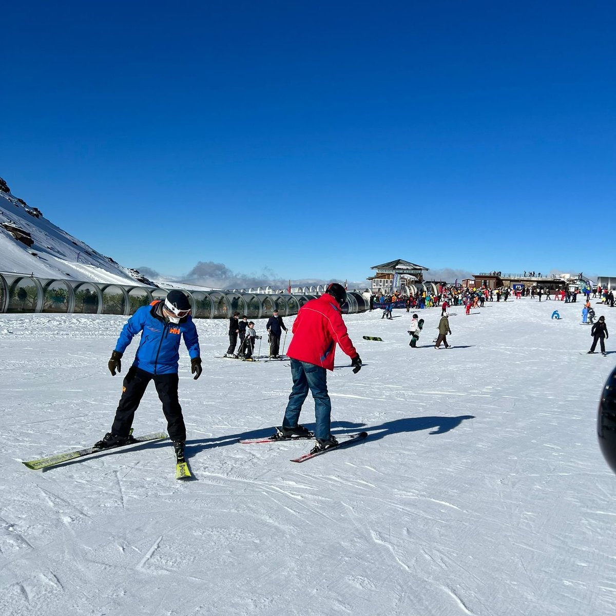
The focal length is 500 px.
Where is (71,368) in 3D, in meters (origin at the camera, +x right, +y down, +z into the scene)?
(-5.49, 1.40, 11.53)

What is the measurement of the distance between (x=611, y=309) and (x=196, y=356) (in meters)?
47.9

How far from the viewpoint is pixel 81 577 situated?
258 cm

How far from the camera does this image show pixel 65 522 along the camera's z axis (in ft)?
10.4

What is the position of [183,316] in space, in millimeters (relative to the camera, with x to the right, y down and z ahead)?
(-1137, 82, 4527)

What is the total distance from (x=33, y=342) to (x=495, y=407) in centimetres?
1493

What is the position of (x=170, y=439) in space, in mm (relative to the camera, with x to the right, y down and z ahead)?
(-1410, 1341, 5090)

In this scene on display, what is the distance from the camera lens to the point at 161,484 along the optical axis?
3.92 m

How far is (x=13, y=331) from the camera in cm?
1808

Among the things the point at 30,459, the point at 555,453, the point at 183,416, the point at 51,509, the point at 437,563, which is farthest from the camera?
the point at 183,416

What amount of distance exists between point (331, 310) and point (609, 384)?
3.21 metres

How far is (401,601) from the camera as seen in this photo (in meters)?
2.48

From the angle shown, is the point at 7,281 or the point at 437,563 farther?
the point at 7,281

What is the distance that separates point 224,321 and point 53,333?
1106 centimetres

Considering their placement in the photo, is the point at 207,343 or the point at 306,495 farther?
the point at 207,343

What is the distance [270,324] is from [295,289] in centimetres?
3164

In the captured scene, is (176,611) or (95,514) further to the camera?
(95,514)

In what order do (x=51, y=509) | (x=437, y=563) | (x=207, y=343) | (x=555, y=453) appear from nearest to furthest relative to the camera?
(x=437, y=563) → (x=51, y=509) → (x=555, y=453) → (x=207, y=343)

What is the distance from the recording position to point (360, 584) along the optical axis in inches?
103

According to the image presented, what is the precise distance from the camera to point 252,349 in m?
15.1

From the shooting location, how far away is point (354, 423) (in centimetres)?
641

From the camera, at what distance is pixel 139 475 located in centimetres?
412

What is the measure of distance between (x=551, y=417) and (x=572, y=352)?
42.5ft
